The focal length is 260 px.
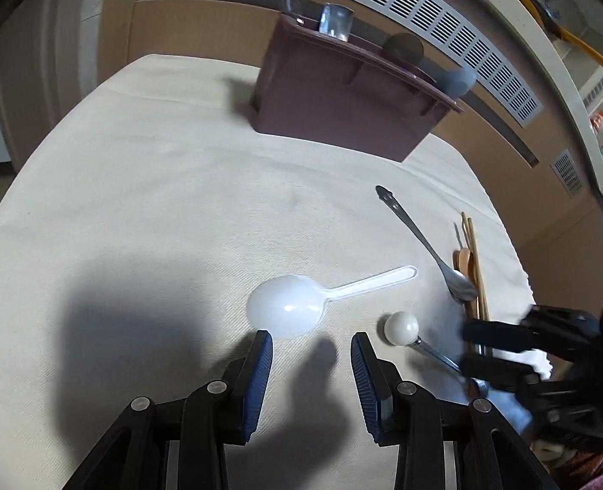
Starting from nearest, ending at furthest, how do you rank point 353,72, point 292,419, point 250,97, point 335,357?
point 292,419 < point 335,357 < point 353,72 < point 250,97

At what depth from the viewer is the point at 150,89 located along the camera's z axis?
7.86 inches

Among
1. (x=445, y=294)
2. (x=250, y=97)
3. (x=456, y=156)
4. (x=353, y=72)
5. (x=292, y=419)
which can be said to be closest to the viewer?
(x=292, y=419)

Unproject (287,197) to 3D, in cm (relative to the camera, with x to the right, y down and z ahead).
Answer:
(-1.0, -3.4, 18.5)

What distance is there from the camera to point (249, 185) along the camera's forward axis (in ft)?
0.585

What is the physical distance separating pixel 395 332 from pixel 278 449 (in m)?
0.097

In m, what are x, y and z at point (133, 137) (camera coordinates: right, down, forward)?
(-0.132, -0.088, 0.162)

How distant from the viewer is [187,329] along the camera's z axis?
0.114 meters

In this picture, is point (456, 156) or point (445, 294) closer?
point (445, 294)

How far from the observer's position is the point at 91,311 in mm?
96

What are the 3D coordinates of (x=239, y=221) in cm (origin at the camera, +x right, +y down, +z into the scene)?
(-3.9, -1.5, 15.9)

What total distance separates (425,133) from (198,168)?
22.9 cm

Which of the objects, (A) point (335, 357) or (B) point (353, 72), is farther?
(B) point (353, 72)

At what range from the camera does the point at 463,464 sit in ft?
0.146

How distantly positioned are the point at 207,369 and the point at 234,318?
1.17 inches

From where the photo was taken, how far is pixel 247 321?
128mm

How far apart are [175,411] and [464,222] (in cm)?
33.2

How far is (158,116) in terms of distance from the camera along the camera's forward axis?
0.184 meters

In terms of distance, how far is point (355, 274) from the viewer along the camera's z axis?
171mm

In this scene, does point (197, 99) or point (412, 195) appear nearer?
point (197, 99)

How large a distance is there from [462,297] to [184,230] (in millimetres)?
230

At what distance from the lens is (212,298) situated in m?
0.127
